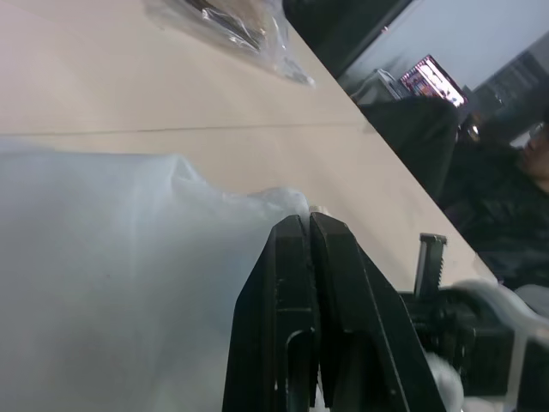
<question>how far the surface at (252, 86) from the surface at (138, 140)
Measure in centimeters. Number only.</question>
<answer>22.0</answer>
<question>Please estimate how far the surface at (280, 82) lies from the surface at (209, 31). Measure in centimeters. Number only.</question>
<answer>11.9</answer>
<question>Between the surface at (209, 31) and the surface at (503, 355), which is at greater depth?</question>
<answer>surface at (209, 31)</answer>
<question>What depth would a depth sensor at the camera report for the surface at (280, 82), in centimeters? Number only.</question>
<answer>48.6</answer>
<question>Does the camera see the surface at (238, 69) from a shorter distance than the surface at (138, 140)? (Y/N)</question>
<answer>N</answer>
<question>Which is nearer to us in this shot, the surface at (252, 86) or the surface at (289, 202)?</question>
<answer>surface at (289, 202)</answer>
